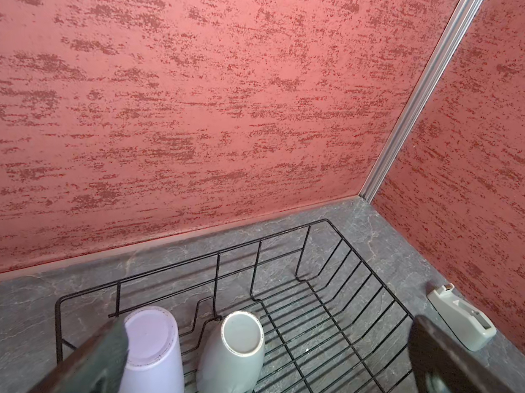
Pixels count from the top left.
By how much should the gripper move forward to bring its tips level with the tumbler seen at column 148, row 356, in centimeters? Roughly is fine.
10

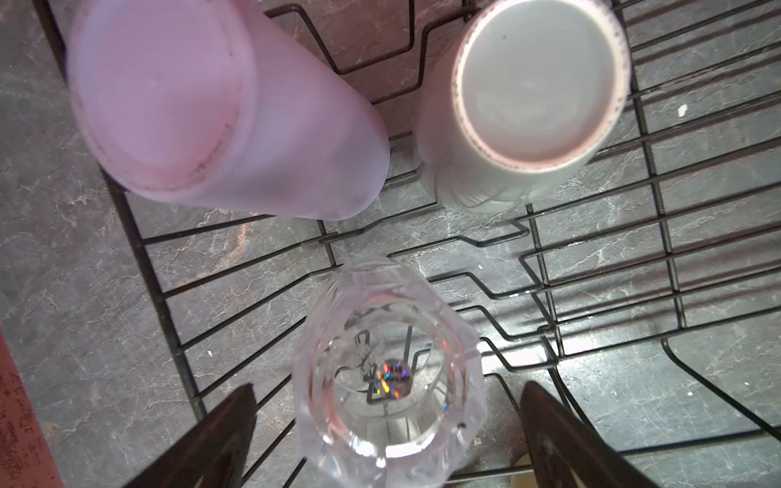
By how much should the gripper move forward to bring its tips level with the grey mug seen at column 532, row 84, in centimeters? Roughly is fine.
4

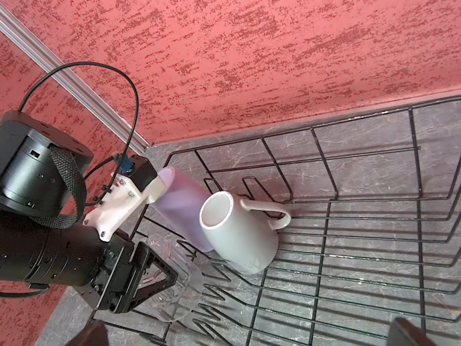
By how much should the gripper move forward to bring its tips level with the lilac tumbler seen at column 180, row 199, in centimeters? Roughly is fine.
29

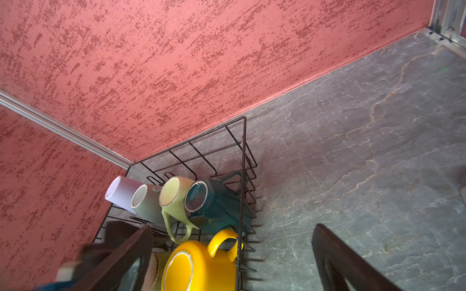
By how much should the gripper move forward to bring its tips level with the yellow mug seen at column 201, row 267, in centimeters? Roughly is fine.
6

